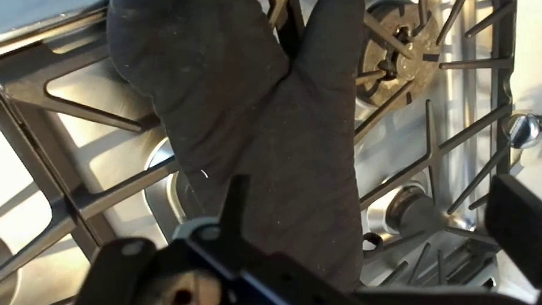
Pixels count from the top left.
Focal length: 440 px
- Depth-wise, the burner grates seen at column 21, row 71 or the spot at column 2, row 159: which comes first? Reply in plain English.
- The burner grates seen at column 21, row 71 is closest.
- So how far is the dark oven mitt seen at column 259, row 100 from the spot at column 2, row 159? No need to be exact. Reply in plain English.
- approx 19 cm
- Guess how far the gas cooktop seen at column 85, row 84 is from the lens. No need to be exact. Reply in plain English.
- I'd say 28 cm.
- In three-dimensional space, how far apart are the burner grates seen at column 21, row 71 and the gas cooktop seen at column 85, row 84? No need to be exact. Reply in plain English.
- Just about 4 cm.
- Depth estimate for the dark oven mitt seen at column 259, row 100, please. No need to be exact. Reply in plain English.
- It's 31 cm away.
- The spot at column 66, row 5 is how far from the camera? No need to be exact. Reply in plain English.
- Approximately 27 cm.
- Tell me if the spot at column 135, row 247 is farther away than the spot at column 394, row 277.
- no
